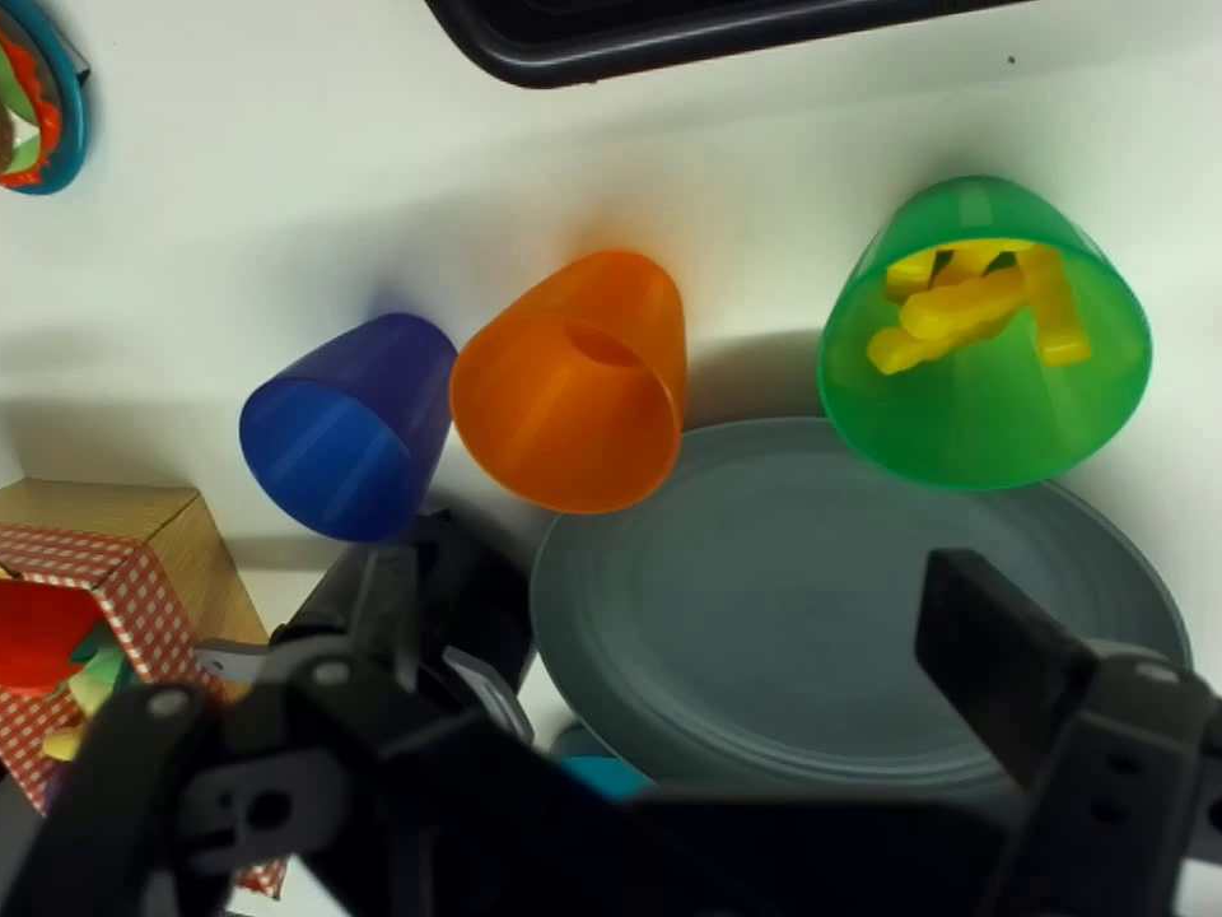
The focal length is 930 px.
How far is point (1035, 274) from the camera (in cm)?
27.0
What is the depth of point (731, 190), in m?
0.33
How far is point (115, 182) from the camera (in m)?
0.42
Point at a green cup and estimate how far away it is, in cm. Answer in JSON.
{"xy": [988, 414], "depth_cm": 27.9}
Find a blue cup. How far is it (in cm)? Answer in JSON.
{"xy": [339, 445], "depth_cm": 41.9}
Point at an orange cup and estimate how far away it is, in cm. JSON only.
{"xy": [574, 408], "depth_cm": 35.9}
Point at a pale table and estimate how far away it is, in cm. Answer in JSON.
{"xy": [213, 178], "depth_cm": 40.3}
